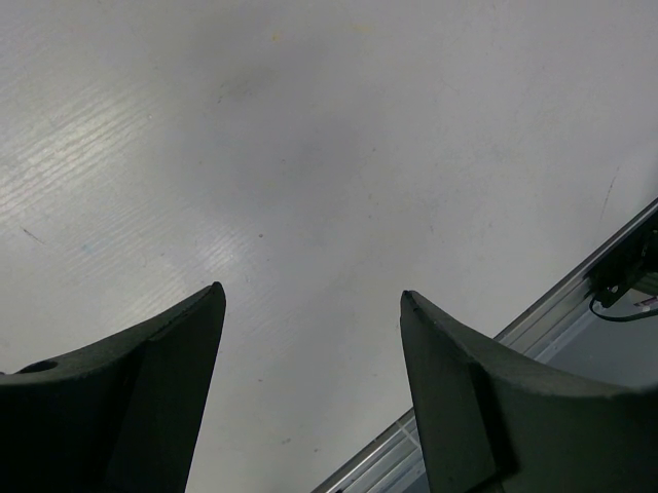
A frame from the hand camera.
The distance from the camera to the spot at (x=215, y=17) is 28cm.
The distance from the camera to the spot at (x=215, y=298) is 14cm.
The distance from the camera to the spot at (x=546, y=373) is 8cm.
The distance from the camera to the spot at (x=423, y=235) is 40cm.
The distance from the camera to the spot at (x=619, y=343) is 59cm.
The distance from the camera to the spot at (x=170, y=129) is 29cm.
